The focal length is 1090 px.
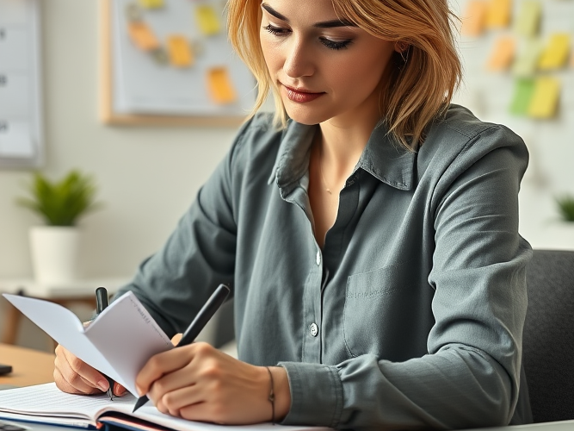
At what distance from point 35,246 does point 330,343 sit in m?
1.43

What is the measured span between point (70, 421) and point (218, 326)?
4.38 feet

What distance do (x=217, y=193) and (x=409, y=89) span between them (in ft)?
1.13

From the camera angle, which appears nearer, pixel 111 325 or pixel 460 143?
pixel 111 325

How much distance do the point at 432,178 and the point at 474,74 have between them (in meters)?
1.92

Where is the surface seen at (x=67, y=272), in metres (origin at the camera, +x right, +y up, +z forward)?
(-0.53, -0.14, 2.64)

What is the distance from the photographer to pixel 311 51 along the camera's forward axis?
4.41 ft

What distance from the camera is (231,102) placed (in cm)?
295

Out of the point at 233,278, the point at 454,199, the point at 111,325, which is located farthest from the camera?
the point at 233,278

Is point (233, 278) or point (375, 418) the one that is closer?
point (375, 418)

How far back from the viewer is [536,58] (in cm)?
304

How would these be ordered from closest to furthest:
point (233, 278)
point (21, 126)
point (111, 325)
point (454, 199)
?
point (111, 325), point (454, 199), point (233, 278), point (21, 126)

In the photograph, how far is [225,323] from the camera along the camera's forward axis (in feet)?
7.90

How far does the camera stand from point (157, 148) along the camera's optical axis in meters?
2.88

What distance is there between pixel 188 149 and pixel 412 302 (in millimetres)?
1633

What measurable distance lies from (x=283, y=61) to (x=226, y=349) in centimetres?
116

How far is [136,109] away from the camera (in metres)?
2.82

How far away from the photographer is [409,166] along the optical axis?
4.53ft

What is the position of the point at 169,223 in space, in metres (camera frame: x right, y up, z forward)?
(-0.31, -0.02, 2.91)

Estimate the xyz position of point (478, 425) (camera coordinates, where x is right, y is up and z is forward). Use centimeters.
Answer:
(19, -21, 110)

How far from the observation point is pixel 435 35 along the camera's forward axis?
1.40 metres

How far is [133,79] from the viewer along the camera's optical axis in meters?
2.82

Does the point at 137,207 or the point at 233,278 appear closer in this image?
the point at 233,278
